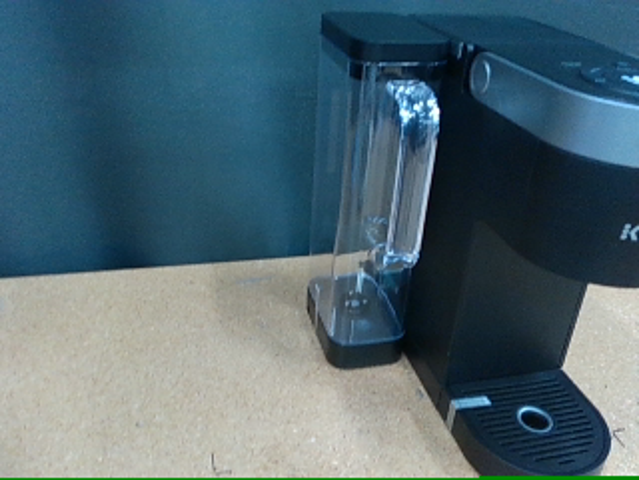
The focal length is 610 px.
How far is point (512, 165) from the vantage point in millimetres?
398

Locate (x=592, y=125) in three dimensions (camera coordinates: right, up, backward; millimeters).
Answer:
(144, 63, -337)

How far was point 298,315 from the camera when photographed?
65.3cm

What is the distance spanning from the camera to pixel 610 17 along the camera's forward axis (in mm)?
680

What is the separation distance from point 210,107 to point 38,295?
27.1 centimetres

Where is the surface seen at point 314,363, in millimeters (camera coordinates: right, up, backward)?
(-14, -119, -588)

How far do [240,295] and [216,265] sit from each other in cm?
6.9

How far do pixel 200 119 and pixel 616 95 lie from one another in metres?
0.44

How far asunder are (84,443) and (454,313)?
31.1 cm

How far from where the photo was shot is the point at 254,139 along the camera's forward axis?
680 millimetres

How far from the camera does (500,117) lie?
0.41 meters

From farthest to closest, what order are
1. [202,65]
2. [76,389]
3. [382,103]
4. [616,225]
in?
1. [202,65]
2. [76,389]
3. [382,103]
4. [616,225]

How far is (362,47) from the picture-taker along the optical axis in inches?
17.24

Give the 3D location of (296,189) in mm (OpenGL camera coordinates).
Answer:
(-39, 60, -721)

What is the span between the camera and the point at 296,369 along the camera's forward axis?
579 mm

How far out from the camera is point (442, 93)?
1.549 ft

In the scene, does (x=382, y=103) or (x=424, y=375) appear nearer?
(x=382, y=103)

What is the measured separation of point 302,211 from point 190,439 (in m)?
0.32

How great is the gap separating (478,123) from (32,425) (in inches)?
16.61

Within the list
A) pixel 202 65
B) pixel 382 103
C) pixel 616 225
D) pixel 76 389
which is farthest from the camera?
pixel 202 65

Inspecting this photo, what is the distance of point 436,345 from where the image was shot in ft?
1.75

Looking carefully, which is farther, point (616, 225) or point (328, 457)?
point (328, 457)

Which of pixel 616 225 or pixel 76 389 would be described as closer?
pixel 616 225
